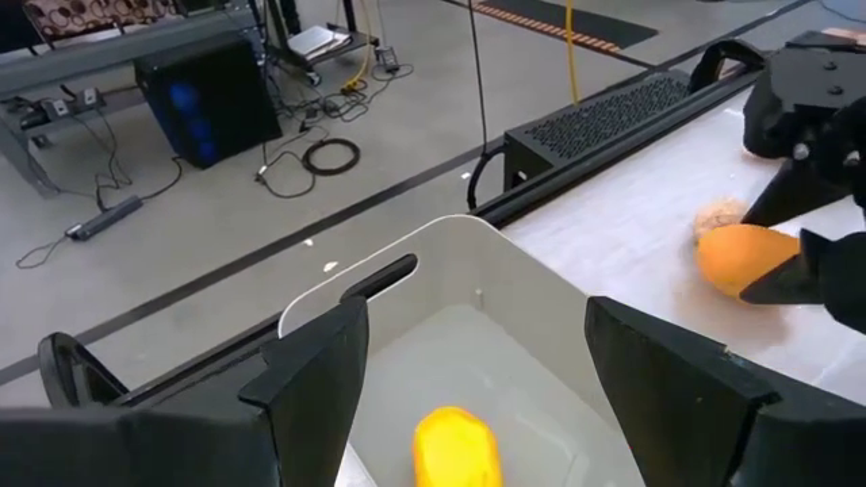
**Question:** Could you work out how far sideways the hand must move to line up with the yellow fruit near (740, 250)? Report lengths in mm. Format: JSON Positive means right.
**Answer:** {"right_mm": 198}

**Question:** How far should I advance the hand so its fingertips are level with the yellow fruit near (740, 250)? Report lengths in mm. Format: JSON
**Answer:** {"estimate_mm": 184}

